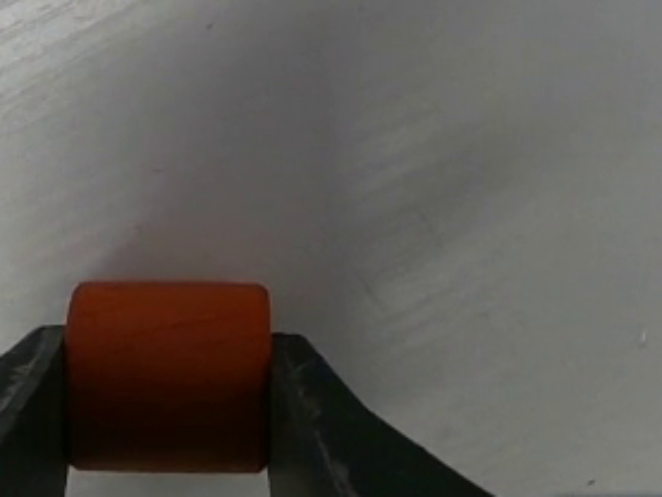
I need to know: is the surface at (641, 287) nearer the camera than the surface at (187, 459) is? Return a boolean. False
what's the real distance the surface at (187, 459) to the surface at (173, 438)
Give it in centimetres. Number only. 0.5
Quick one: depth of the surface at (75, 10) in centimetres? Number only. 13.6
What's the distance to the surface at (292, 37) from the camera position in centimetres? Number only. 14.1
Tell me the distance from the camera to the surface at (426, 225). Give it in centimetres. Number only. 15.4
